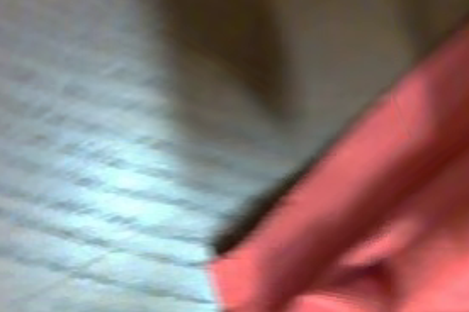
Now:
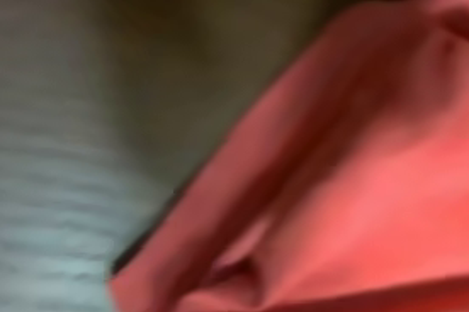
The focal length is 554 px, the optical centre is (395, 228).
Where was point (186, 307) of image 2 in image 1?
[303, 310]
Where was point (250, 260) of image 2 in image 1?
[386, 266]
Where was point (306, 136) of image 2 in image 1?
out of view
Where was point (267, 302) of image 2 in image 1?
out of view
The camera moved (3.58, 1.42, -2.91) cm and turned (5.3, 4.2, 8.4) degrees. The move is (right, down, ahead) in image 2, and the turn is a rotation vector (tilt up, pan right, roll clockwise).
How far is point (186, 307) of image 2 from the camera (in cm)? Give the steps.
Same point in image 1: (303, 310)
Lens distortion: small
Corrected for the turn = (303, 310) rotated by (-5.3, -4.2, -8.4) degrees = (276, 381)
Shift in x = 276 - 186 = 90 px
Pixels from centre = 276 - 395 = -119 px
Depth = (focal length * move right - pixels from centre * move ahead) / shift = (554 * 3.58 - (-119) * (-2.91)) / 90 = (1983.32 - 346.29) / 90 = 1637.03 / 90 = 18.2 cm
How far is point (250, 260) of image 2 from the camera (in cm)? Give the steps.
Same point in image 1: (386, 266)
Lens distortion: small
Corrected for the turn = (386, 266) rotated by (-5.3, -4.2, -8.4) degrees = (355, 322)
Shift in x = 355 - 250 = 105 px
Pixels from centre = 355 - 395 = -40 px
Depth = (focal length * move right - pixels from centre * move ahead) / shift = (554 * 3.58 - (-40) * (-2.91)) / 105 = (1983.32 - 116.4) / 105 = 1866.92 / 105 = 17.8 cm
